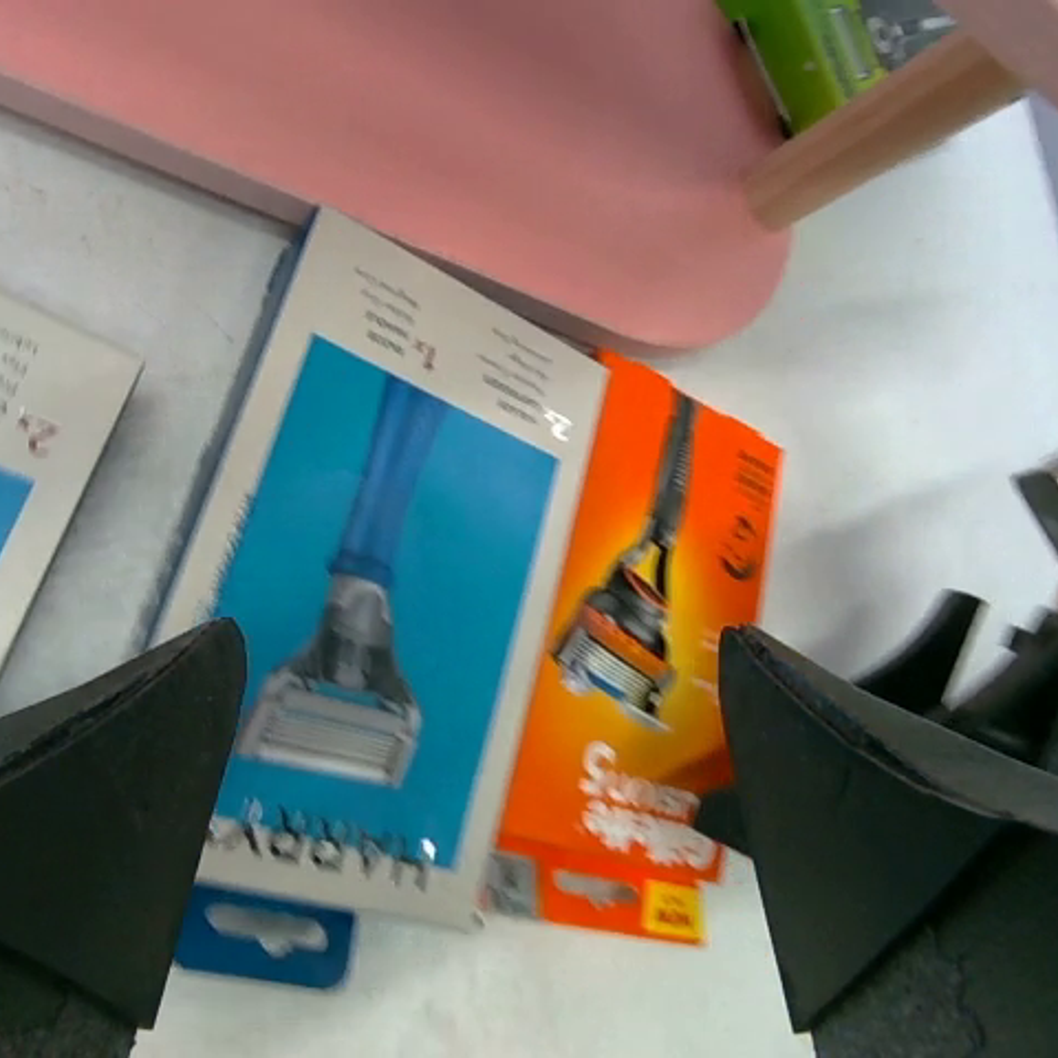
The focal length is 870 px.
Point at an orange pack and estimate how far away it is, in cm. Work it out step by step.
Pixel: (622, 750)
Edges: (594, 926), (704, 406)
Size in pixels = √((704 - 594)² + (926 - 406)²) = 532 px
Physical size ≈ 19.3 cm
Depth = focal length × physical size / size in pixels = 870 × 19.3 / 532 = 31.6 cm
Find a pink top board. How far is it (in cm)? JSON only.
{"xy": [558, 148], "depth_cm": 31.4}
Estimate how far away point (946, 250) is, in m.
0.500
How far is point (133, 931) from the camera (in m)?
0.107
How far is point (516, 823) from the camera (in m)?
0.270
